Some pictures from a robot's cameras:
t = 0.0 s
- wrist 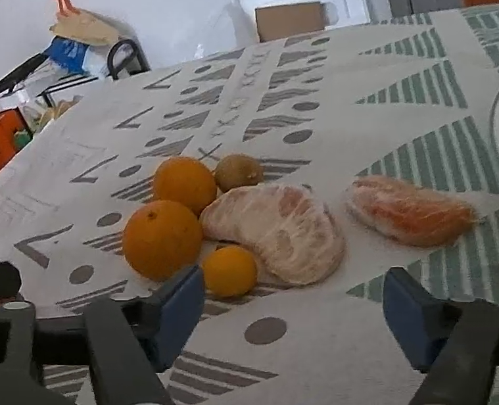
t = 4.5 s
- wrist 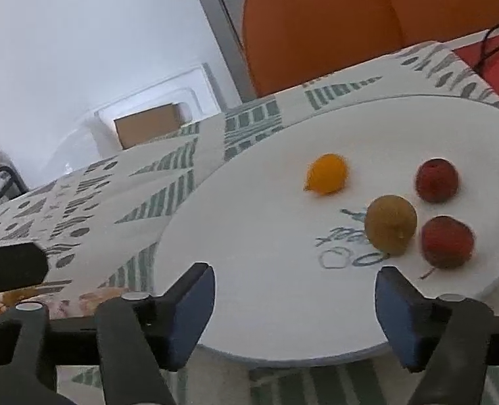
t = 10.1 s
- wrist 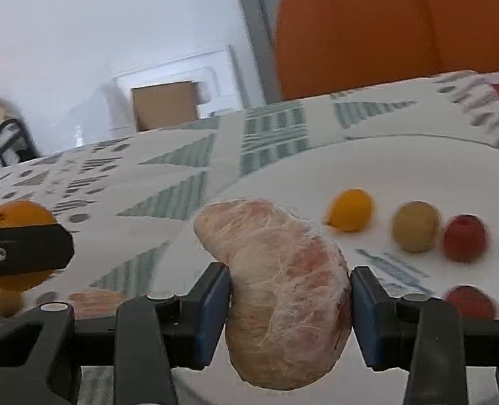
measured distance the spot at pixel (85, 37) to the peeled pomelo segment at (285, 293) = 179.3 centimeters
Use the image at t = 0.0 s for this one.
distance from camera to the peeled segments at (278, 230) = 23.3 centimeters
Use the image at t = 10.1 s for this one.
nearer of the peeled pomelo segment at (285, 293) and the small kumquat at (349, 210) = The peeled pomelo segment
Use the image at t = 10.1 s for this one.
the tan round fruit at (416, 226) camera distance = 24.4 centimeters
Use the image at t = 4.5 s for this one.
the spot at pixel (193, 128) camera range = 52.5 centimeters
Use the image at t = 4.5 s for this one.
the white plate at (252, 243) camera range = 28.5 centimeters
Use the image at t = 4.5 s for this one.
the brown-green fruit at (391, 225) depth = 22.9 centimeters
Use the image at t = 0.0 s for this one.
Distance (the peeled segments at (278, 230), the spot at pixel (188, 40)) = 156.7 centimeters
